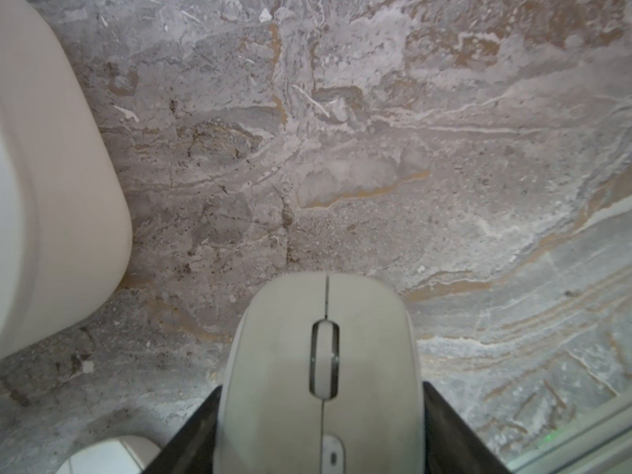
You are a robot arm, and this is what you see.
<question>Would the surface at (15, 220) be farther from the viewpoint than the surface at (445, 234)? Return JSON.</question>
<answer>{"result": false}</answer>
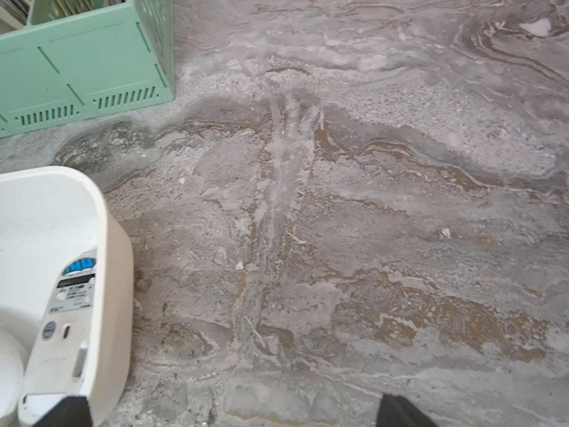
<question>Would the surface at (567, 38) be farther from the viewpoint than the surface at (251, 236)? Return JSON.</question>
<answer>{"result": true}</answer>
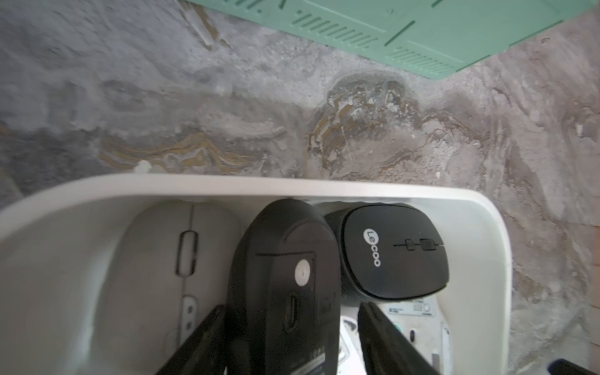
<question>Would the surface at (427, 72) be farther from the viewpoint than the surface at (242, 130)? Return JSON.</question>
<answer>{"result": true}</answer>
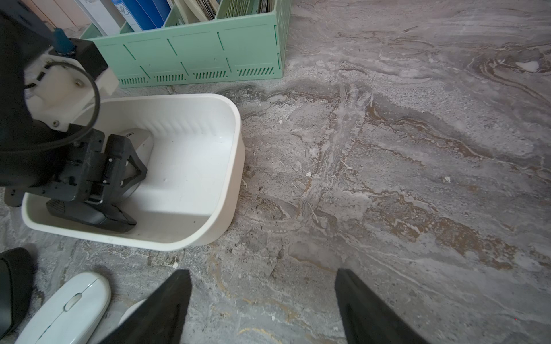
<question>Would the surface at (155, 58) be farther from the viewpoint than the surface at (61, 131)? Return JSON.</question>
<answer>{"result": true}</answer>
